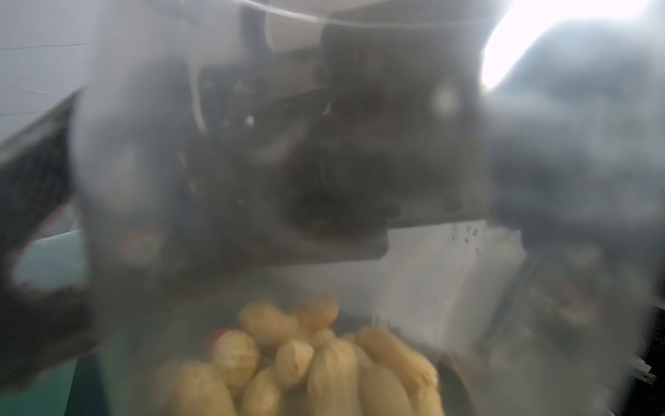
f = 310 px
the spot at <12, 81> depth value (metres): 0.511
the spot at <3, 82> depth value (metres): 0.499
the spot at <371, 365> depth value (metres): 0.134
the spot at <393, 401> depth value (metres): 0.107
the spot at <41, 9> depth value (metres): 0.511
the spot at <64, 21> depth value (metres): 0.550
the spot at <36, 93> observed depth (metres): 0.550
